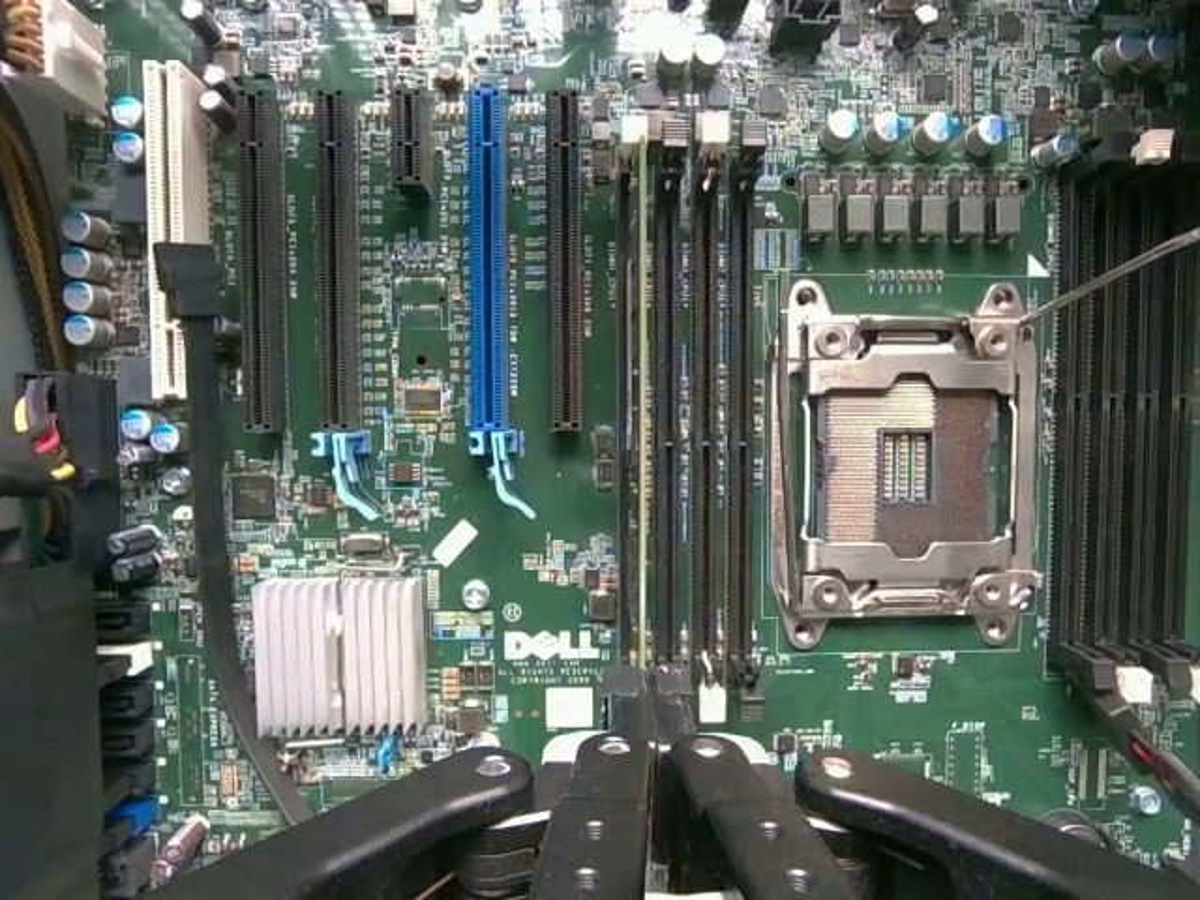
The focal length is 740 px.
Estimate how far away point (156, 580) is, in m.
0.205
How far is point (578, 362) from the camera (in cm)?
20.2
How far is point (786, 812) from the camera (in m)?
0.089
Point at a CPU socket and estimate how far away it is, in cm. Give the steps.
Location: (902, 454)
Opposite edges: (901, 316), (904, 615)
Size in pixels = √((904 − 901)² + (615 − 316)²) = 299 px
Physical size ≈ 8.3 cm
Distance = focal length × physical size ÷ size in pixels = 740 × 8.3 ÷ 299 = 20.5 cm
